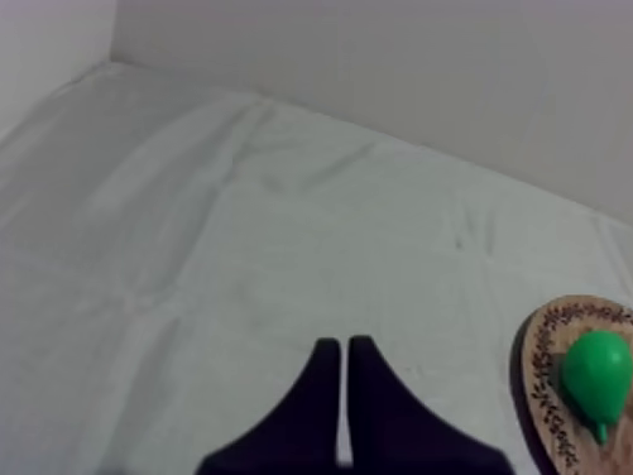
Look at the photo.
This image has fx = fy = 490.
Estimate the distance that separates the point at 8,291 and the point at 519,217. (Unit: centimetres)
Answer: 58.1
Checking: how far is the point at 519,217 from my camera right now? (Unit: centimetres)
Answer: 60.4
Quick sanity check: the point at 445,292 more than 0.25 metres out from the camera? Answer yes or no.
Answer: Yes.
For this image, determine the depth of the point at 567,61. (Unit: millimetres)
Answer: 593
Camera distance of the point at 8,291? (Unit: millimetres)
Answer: 312
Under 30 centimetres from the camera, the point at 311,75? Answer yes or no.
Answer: No.
